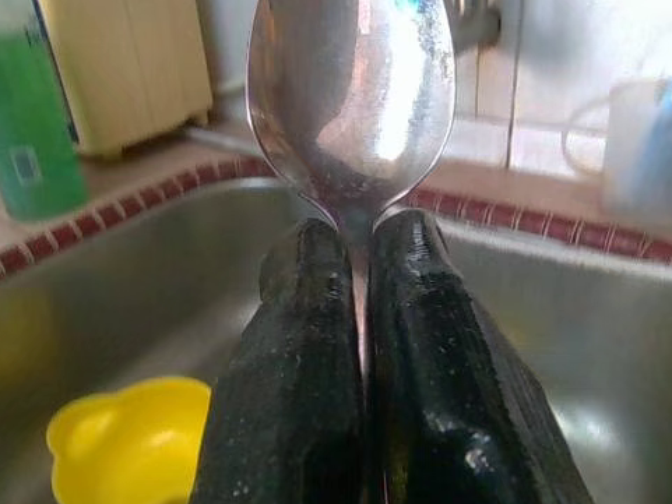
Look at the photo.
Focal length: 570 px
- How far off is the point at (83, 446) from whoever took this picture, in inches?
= 14.8
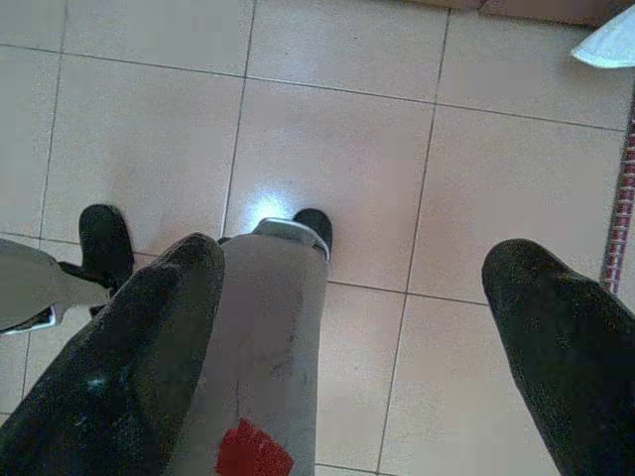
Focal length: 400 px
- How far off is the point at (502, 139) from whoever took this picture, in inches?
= 23.6
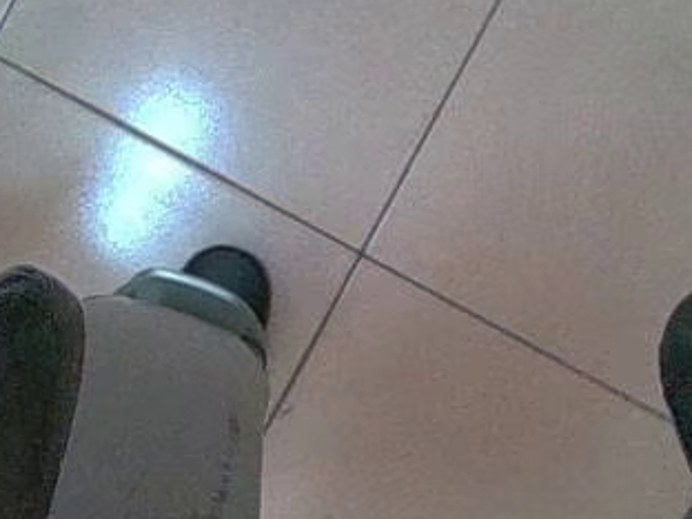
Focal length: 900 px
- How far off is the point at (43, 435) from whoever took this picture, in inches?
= 3.3
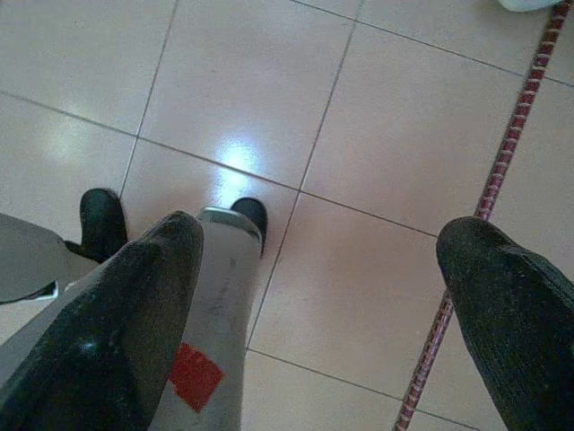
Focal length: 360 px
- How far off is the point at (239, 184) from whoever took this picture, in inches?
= 24.4
